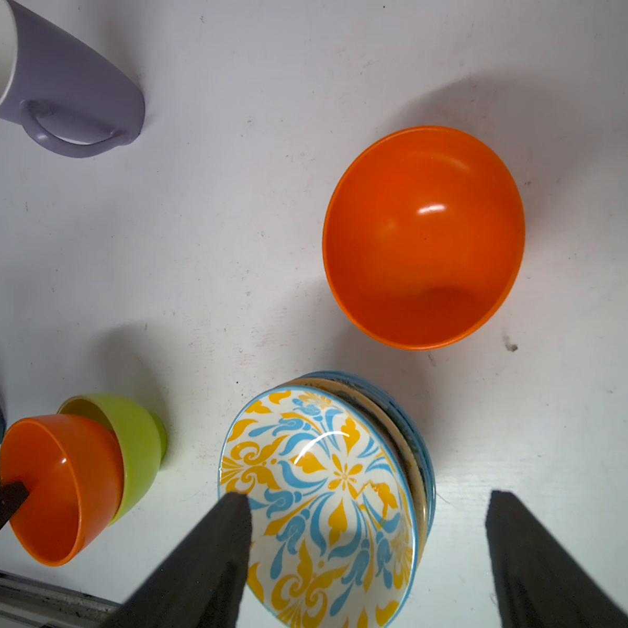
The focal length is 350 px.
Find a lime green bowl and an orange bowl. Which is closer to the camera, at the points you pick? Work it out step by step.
Lime green bowl: at (137, 428), depth ≈ 31.3 cm
Orange bowl: at (424, 221), depth ≈ 23.4 cm
Compare the depths: 23.4 < 31.3
Closer: orange bowl
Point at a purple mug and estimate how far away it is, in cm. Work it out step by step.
Position in the image: (40, 81)
Edge pixels: (22, 126), (74, 37)
Size in the image = √((74 − 22)² + (126 − 37)²) = 103 px
True size ≈ 8.3 cm
Depth = focal length × true size / size in the image = 350 × 8.3 / 103 = 28.2 cm
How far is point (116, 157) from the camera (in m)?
0.368
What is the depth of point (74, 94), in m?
0.287
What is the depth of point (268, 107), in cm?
29.2
